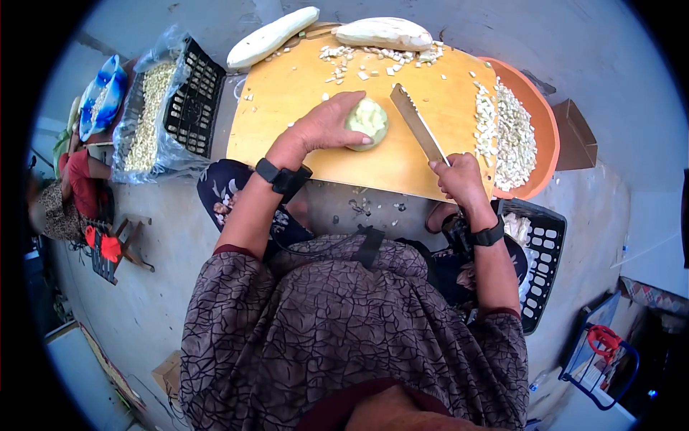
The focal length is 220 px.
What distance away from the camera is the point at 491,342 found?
0.236 metres

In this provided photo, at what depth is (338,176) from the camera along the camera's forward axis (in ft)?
1.397

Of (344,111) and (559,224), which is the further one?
(559,224)

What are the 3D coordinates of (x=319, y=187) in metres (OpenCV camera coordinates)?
(-0.146, -0.108, 0.721)

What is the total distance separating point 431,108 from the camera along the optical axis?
1.341ft

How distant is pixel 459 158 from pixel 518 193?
1.536 ft

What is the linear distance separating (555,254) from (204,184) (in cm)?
103.4

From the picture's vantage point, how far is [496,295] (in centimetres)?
29.0

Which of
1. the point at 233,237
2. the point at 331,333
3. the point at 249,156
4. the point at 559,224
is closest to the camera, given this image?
the point at 331,333

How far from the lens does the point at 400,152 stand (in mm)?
423

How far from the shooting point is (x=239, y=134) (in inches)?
15.60

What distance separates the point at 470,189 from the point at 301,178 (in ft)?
0.842

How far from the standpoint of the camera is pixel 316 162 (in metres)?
0.421

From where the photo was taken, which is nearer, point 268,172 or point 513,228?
point 268,172

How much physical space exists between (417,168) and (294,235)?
27.6 cm

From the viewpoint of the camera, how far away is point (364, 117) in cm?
33.8

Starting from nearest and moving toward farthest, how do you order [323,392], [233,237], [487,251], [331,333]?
[323,392]
[331,333]
[233,237]
[487,251]

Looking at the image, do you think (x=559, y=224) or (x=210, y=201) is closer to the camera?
(x=210, y=201)

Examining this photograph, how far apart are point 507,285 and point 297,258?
356mm

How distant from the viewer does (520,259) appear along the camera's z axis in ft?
1.109

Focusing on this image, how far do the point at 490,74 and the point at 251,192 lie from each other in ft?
1.999

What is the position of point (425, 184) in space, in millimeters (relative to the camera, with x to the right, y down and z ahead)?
(128, -71, 434)

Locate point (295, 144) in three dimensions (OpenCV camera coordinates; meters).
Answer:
(-0.091, -0.102, 0.275)
